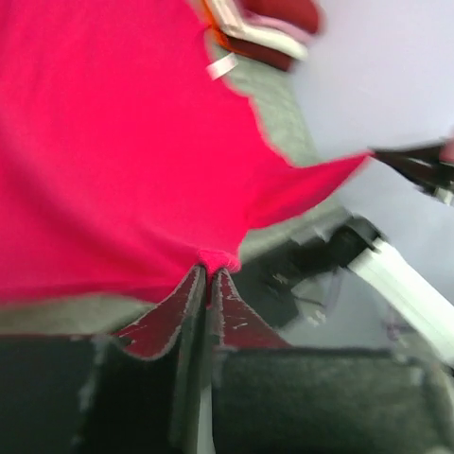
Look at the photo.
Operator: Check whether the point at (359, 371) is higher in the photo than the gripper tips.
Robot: no
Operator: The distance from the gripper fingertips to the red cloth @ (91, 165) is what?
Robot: 12 inches
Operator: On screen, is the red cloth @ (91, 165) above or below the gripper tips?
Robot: above
